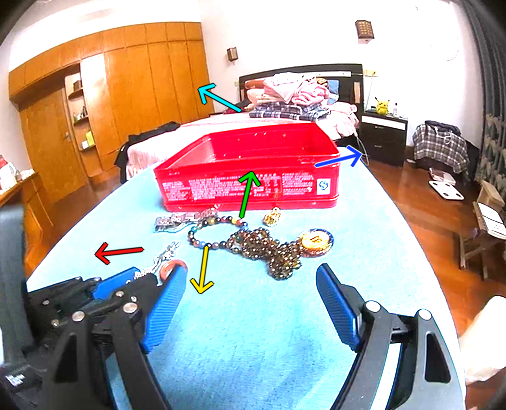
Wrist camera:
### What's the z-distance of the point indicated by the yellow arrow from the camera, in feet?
0.5

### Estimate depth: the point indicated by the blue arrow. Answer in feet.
5.7

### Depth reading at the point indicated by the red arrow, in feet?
0.7

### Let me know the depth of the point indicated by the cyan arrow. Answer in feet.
10.6

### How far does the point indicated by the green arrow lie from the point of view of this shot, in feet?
0.7

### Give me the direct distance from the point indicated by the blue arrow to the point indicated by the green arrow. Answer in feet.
6.2

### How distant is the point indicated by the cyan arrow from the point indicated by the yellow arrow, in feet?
12.9

